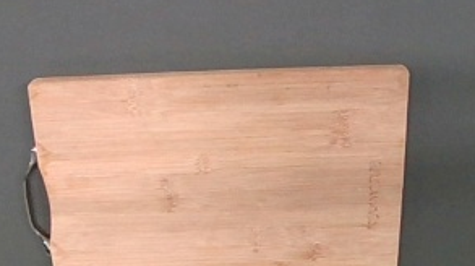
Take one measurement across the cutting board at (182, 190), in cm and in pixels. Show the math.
Physical span ~ 32.5 cm
Opposite edges: (48, 194), (402, 186)
Span in pixels = sqrt((402 - 48)**2 + (194 - 186)**2) = 354 px
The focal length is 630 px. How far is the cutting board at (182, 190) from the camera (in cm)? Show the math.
Distance = focal length * physical span / span in pixels = 630 * 32.5 / 354 = 57.8 cm
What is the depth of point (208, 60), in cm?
55.1
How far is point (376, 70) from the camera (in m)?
0.54
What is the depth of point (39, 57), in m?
0.55
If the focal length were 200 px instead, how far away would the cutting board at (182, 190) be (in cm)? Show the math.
Distance = focal length * physical span / span in pixels = 200 * 32.5 / 354 = 18.4 cm
